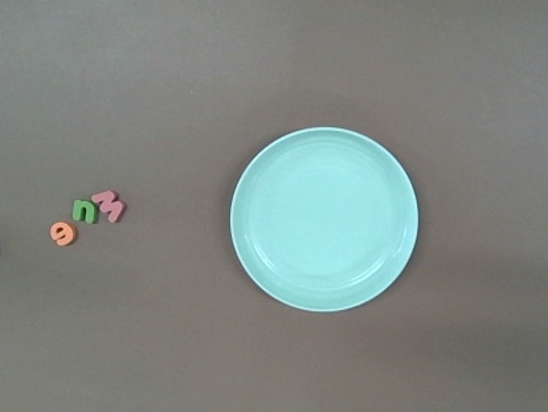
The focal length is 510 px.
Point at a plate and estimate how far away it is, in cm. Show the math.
Position in the image: (324, 206)
Edges: (230, 219), (417, 219)
Span in pixels = 417 - 230 = 187 px
Actual span: about 19.7 cm
Distance = focal length * actual span / span in pixels = 510 * 19.7 / 187 = 53.7 cm
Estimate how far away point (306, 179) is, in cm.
55.1
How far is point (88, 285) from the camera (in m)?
0.593
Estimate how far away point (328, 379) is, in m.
0.612
